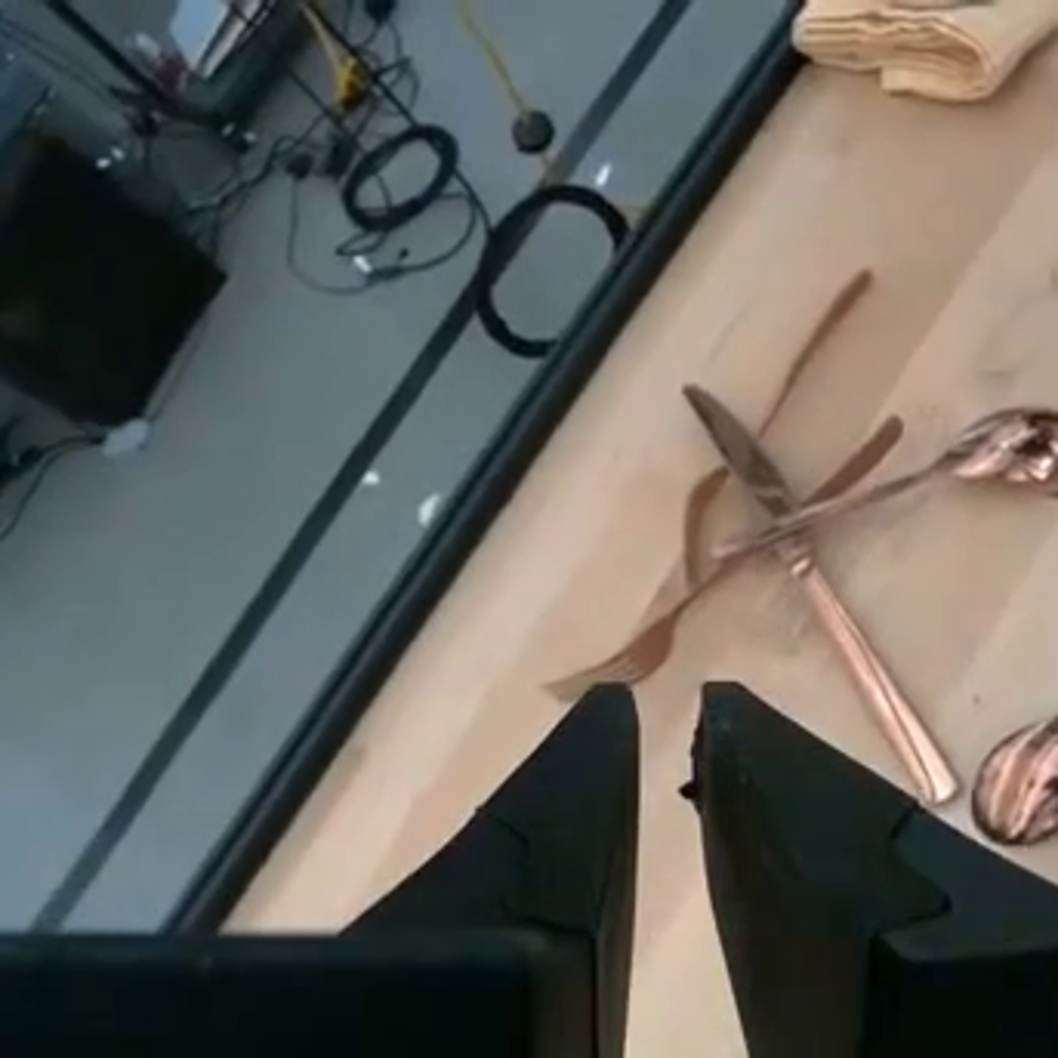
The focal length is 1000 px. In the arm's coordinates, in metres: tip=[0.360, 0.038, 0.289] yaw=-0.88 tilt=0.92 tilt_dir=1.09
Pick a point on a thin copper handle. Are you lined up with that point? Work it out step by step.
Thin copper handle: at (889, 707)
Where the gripper would land if lowered straight down: (988, 965)
Offset right in the image: about -0.020 m
Offset up in the image: about 0.097 m
Image right, in the arm's axes = (cos(yaw), sin(yaw)) = (cos(-0.88), sin(-0.88)) = (0.637, -0.771)
Image up, in the arm's axes = (-sin(yaw), cos(yaw)) = (0.771, 0.637)
Move = offset right * image right + offset up * image up = -0.020 * (0.637, -0.771) + 0.097 * (0.771, 0.637) = (0.062, 0.077) m
New position = tip + move = (0.360, 0.038) + (0.062, 0.077) = (0.422, 0.115) m
Length of the move = sqrt(0.062^2 + 0.077^2) = 0.099 m
Lined up (within 0.02 m)? 0.099 >= 0.02, so no
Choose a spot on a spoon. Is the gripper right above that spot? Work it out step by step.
Spoon: at (1041, 766)
Where the gripper would land if lowered straight down: (988, 965)
Offset right in the image: about 0.030 m
Offset up in the image: about 0.065 m
Image right, in the arm's axes = (cos(yaw), sin(yaw)) = (cos(-0.88), sin(-0.88)) = (0.637, -0.771)
Image up, in the arm's axes = (-sin(yaw), cos(yaw)) = (0.771, 0.637)
Move = offset right * image right + offset up * image up = 0.030 * (0.637, -0.771) + 0.065 * (0.771, 0.637) = (0.069, 0.018) m
New position = tip + move = (0.360, 0.038) + (0.069, 0.018) = (0.429, 0.056) m
Length of the move = sqrt(0.069^2 + 0.018^2) = 0.071 m
Lined up (within 0.02 m)? 0.071 >= 0.02, so no
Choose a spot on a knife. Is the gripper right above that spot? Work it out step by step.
Knife: at (732, 436)
Where the gripper would land if lowered straight down: (988, 965)
Offset right in the image: about -0.073 m
Offset up in the image: about 0.240 m
Image right, in the arm's axes = (cos(yaw), sin(yaw)) = (cos(-0.88), sin(-0.88)) = (0.637, -0.771)
Image up, in the arm's axes = (-sin(yaw), cos(yaw)) = (0.771, 0.637)
Move = offset right * image right + offset up * image up = -0.073 * (0.637, -0.771) + 0.240 * (0.771, 0.637) = (0.139, 0.209) m
New position = tip + move = (0.360, 0.038) + (0.139, 0.209) = (0.499, 0.247) m
Length of the move = sqrt(0.139^2 + 0.209^2) = 0.251 m
Lined up (within 0.02 m)? 0.251 >= 0.02, so no
